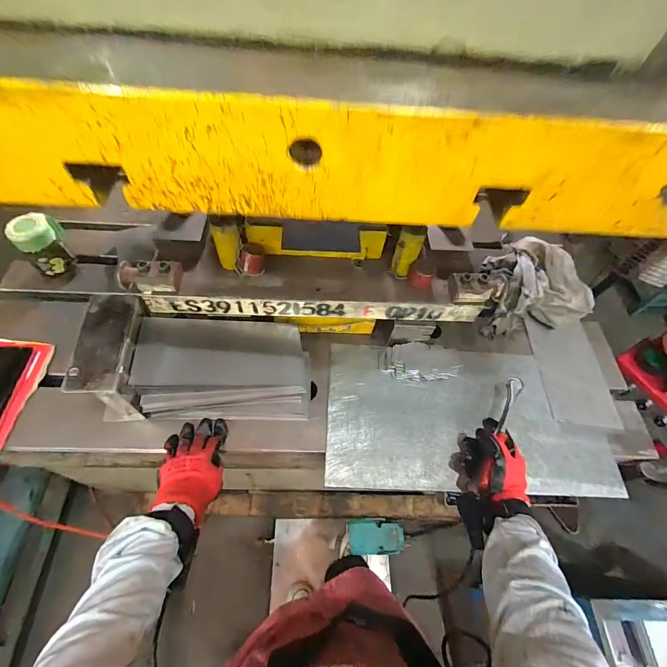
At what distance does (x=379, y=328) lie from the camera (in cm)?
71.2

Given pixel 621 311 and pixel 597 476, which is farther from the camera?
pixel 621 311

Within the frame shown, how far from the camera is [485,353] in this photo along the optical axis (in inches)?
28.69

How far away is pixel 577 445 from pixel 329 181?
0.654 m

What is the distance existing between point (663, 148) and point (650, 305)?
8.355ft

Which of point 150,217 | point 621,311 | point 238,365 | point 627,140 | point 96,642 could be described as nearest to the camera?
point 627,140

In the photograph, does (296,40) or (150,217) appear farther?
(150,217)

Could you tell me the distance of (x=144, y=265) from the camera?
1.835 ft

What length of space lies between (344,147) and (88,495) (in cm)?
167.2

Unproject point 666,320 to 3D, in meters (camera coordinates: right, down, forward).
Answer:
(2.005, -0.080, 2.149)

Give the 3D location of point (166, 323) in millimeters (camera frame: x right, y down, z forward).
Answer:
(-278, -17, 596)

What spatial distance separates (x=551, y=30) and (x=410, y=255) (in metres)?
0.366

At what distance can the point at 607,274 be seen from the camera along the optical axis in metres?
1.541

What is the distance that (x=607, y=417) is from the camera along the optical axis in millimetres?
664

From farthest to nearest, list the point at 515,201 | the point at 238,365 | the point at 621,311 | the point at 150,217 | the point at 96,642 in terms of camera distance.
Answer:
the point at 621,311
the point at 150,217
the point at 238,365
the point at 96,642
the point at 515,201

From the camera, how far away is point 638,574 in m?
1.467

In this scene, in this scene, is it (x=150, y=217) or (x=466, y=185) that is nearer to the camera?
(x=466, y=185)

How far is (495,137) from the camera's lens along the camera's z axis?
23.6 centimetres

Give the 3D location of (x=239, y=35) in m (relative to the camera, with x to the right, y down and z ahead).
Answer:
(-0.066, -0.209, 0.250)

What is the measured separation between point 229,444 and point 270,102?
520 mm

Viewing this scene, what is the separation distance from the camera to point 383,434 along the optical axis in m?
0.618

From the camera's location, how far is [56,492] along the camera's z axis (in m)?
1.296

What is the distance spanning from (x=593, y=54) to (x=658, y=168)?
9.4 centimetres
